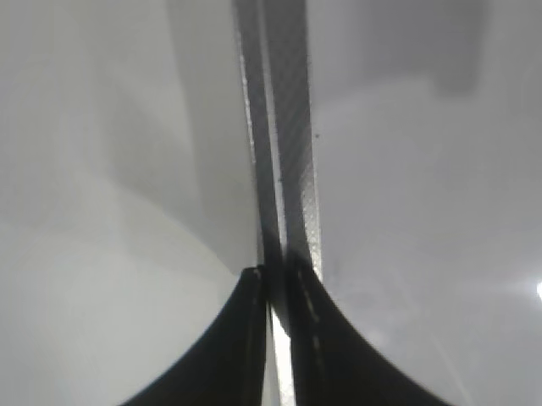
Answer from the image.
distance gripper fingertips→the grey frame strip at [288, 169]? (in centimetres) 4.2
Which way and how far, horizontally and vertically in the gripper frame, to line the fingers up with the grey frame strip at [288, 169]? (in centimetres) right: 0.2 and up: 3.7
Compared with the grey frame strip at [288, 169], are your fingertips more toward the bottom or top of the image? bottom
